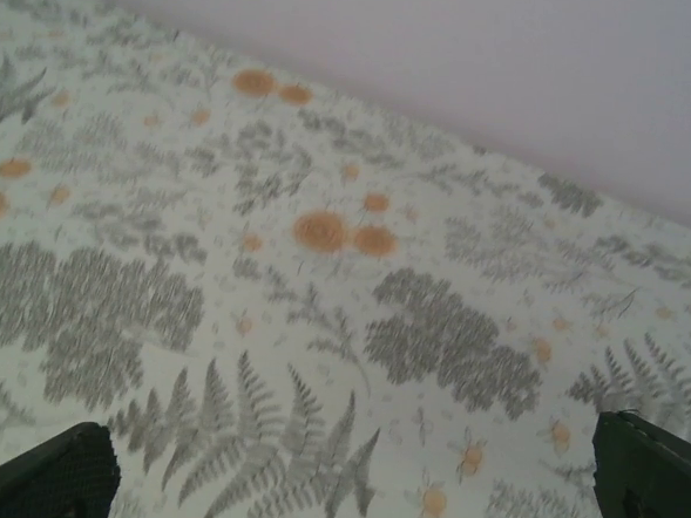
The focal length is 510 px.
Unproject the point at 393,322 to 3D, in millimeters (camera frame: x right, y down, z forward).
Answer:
(33, 43, 341)

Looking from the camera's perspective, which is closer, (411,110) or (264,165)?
(264,165)

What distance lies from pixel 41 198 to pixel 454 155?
0.33 meters

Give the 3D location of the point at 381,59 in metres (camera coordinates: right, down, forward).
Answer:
(0.032, -0.175, 0.443)

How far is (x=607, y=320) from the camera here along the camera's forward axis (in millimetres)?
365

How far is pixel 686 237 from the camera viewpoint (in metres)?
0.42

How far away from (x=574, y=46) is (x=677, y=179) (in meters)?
0.15

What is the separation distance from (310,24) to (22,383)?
0.36 metres

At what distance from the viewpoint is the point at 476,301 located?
1.181ft

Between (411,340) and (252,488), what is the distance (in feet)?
0.44

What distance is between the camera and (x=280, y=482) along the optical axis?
27.4 cm

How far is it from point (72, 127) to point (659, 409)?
0.48 metres

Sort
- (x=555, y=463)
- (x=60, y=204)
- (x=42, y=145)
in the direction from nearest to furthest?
1. (x=555, y=463)
2. (x=60, y=204)
3. (x=42, y=145)

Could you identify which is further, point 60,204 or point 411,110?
point 411,110

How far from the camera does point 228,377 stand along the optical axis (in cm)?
30.4

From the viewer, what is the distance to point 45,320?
31.0 cm

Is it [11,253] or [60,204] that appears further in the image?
[60,204]

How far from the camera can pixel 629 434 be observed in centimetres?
8.6

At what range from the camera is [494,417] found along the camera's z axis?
12.26 inches

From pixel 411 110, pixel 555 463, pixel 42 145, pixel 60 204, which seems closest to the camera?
pixel 555 463

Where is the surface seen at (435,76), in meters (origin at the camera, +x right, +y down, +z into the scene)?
(0.078, -0.157, 0.434)

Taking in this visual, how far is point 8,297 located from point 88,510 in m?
0.28

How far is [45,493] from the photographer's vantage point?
77 mm
